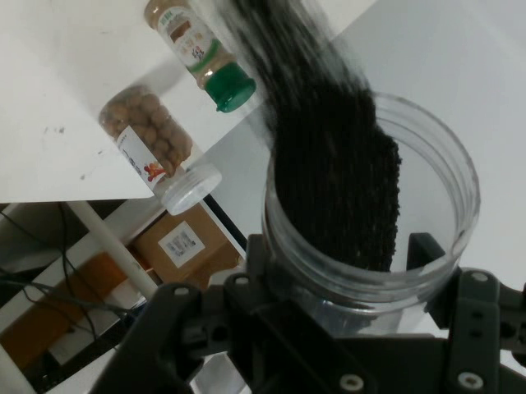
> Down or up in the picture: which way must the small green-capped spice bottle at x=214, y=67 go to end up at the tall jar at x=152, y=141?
down
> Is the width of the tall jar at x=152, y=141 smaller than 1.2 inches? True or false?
false
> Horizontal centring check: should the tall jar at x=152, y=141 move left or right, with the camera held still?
right
